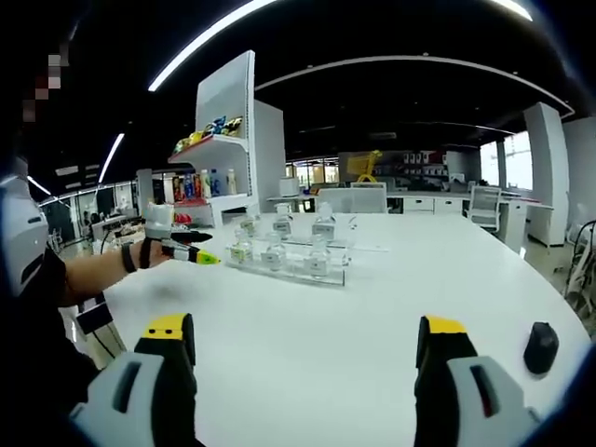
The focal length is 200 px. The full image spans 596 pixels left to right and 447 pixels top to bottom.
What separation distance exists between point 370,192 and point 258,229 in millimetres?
897

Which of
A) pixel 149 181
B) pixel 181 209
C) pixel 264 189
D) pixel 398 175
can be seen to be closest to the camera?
pixel 181 209

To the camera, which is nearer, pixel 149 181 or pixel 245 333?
pixel 245 333

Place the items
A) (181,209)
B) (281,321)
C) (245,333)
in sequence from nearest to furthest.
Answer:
1. (245,333)
2. (281,321)
3. (181,209)

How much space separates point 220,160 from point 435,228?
142.9 centimetres

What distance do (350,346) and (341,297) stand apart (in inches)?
4.91

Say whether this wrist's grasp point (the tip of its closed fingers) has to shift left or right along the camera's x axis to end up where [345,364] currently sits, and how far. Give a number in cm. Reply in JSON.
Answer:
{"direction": "right", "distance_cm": 3.7}

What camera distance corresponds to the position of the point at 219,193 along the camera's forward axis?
53.23 inches

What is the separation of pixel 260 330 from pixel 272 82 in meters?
3.468

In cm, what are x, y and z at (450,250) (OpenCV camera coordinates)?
(43.4, 8.1, 47.1)

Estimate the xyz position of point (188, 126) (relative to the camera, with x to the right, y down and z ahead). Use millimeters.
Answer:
(-2652, -2216, 3465)

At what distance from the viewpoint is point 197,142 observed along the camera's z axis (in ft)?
3.385

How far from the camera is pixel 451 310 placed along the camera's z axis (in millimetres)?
239

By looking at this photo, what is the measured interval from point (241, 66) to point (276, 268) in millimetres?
1559

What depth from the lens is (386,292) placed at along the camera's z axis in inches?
13.19

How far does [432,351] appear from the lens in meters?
0.062

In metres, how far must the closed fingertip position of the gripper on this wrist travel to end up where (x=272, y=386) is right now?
0.140

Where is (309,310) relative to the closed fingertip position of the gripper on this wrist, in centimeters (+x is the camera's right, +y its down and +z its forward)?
(-0.5, 9.1, 18.3)

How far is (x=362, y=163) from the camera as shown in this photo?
2.605 meters

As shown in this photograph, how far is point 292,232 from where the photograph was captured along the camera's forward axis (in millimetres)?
463

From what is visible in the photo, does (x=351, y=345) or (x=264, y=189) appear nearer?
(x=351, y=345)

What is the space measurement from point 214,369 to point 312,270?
0.892ft

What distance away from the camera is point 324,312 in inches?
11.84

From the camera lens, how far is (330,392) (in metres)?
0.151

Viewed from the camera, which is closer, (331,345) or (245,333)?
(331,345)

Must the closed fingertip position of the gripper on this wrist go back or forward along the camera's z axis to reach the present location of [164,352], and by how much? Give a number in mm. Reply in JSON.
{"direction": "back", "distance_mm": 71}

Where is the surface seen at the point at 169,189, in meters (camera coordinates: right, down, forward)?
(-4.749, -1.200, 5.554)
